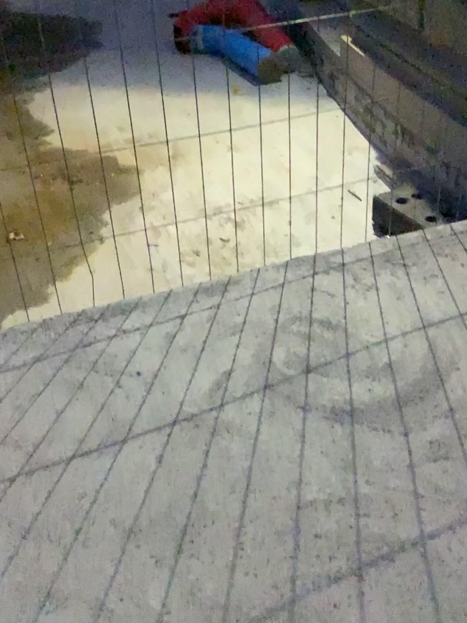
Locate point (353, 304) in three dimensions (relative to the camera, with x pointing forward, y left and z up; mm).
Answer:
(2380, -382, 23)

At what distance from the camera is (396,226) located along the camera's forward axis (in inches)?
132

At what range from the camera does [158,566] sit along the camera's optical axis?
162 cm

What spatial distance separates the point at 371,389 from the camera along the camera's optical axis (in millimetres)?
2043

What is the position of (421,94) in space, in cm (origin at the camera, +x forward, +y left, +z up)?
(359, -90, 104)

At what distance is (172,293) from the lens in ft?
8.43

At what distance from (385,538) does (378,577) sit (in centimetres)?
10

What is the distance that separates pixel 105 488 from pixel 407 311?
1076 mm

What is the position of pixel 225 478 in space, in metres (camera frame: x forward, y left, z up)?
(1.81, 0.02, -0.40)

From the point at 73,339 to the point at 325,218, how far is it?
157 centimetres

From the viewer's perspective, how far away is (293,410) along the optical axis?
199 cm

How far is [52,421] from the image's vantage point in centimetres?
203

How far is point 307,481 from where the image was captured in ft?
5.86

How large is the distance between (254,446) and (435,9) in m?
2.40

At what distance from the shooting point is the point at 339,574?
157 centimetres

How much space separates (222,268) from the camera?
3.11 meters
